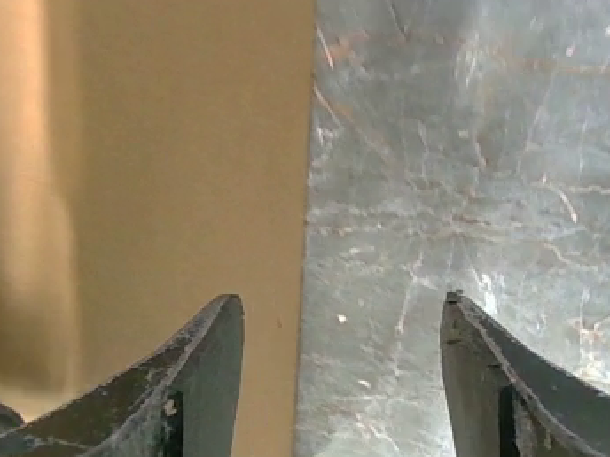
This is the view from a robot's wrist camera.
Point column 6, row 117 sits 13.2 cm from the camera.
Measured from the camera, point column 593, row 261 is 21.3 cm away.
The estimated distance from point column 469, row 89 to point column 593, row 261 is 6.7 cm.
Looking through the camera, point column 469, row 89 is about 22.0 cm away.
Point column 348, row 255 appears at a camera distance of 25.3 cm.
The camera sees point column 603, row 337 at a depth of 21.6 cm.
Judging by eye, point column 185, row 243 is 18.1 cm from the camera.
